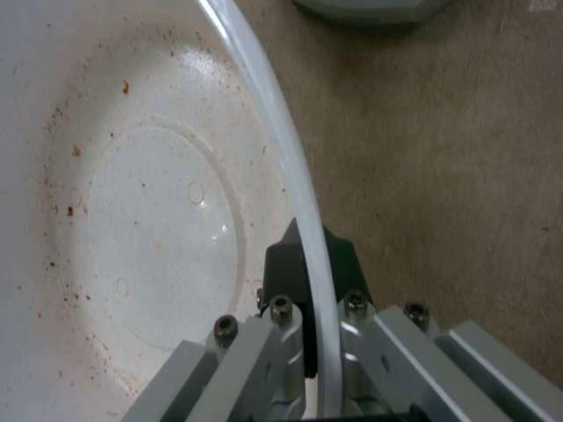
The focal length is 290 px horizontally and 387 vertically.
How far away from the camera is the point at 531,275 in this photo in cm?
55.2

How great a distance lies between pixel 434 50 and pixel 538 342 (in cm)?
48.9

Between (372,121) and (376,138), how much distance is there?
0.031 metres

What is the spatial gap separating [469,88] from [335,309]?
644 mm

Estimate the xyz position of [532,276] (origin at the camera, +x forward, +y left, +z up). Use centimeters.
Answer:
(55.0, -49.8, -9.6)

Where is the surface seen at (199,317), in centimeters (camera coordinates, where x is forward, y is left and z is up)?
(16.7, 4.8, -4.7)

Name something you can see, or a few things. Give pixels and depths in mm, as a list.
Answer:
- bowl (146, 223): 171 mm

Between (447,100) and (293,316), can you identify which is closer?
(293,316)

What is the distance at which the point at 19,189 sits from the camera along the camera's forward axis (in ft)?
0.558

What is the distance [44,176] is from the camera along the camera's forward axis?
17.5cm

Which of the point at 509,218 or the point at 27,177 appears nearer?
the point at 27,177

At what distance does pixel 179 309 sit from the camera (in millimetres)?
171

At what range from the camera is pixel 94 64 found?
6.27 inches

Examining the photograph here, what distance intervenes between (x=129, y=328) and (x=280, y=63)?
0.628m

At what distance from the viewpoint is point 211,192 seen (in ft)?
0.526

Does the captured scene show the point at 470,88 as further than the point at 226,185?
Yes

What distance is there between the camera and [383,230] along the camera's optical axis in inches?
25.55

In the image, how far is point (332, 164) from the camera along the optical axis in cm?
68.3
